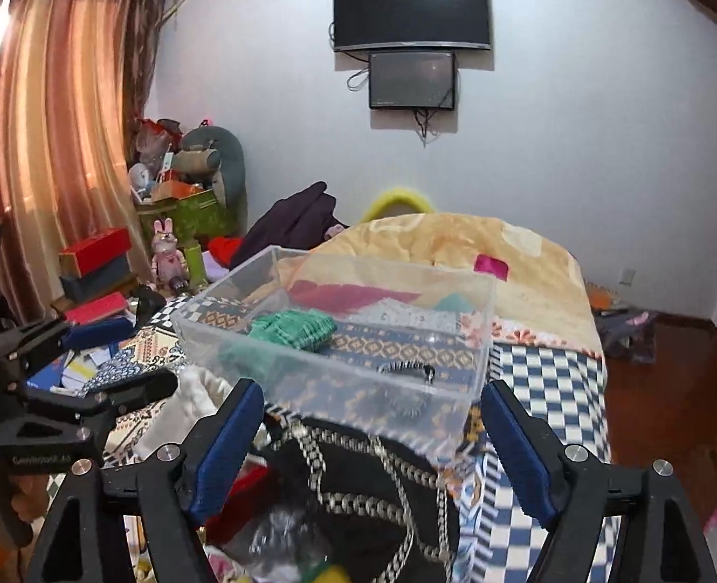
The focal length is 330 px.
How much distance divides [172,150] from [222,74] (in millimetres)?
544

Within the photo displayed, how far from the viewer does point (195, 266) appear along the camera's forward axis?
1081 mm

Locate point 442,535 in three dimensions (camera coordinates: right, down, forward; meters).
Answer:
(0.046, 0.136, 0.145)

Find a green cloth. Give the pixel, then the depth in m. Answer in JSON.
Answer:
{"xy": [294, 329], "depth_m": 0.315}

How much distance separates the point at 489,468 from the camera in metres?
0.202

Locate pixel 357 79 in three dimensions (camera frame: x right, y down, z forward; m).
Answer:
(-0.012, -1.041, 1.398)

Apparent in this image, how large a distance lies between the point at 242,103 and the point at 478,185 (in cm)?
136.3

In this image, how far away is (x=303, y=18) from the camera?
1.292m

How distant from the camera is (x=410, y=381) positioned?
7.43 inches

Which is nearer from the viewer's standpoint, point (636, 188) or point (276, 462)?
point (276, 462)

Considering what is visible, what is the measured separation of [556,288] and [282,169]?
1522 millimetres

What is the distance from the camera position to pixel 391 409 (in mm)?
205

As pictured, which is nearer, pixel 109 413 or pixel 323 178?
pixel 109 413

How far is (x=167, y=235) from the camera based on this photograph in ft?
3.465

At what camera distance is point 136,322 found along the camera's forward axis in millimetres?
722

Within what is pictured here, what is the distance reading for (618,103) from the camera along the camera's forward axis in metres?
1.030

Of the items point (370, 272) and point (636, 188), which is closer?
point (370, 272)

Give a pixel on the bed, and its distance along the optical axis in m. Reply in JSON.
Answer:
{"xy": [542, 375], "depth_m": 0.274}

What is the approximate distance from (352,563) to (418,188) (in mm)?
1628
